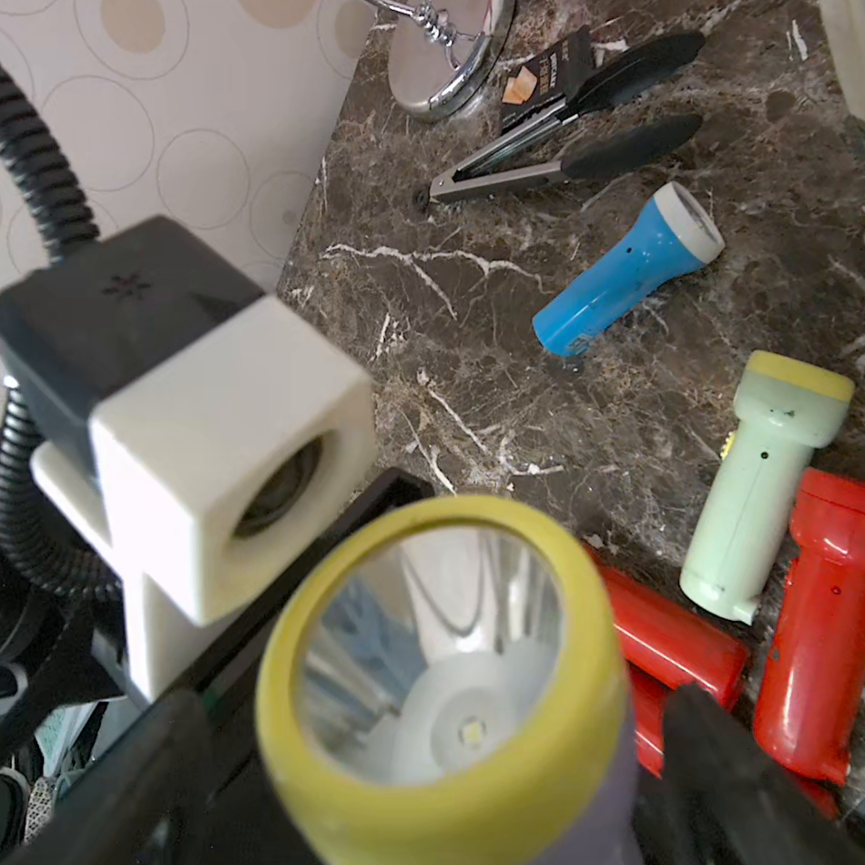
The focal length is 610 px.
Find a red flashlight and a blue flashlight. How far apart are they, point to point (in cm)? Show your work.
Red flashlight: pixel (676, 645), depth ≈ 30.4 cm
Blue flashlight: pixel (669, 243), depth ≈ 33.6 cm
Difference across the image ≈ 19.2 cm
Depth difference = 33.6 − 30.4 = 3.2 cm
Total distance = √(difference across the image² + depth difference²) = √(19.2² + 3.2²) = 19.5 cm
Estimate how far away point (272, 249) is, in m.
0.78
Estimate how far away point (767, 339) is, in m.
0.33
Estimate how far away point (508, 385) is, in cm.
45.2
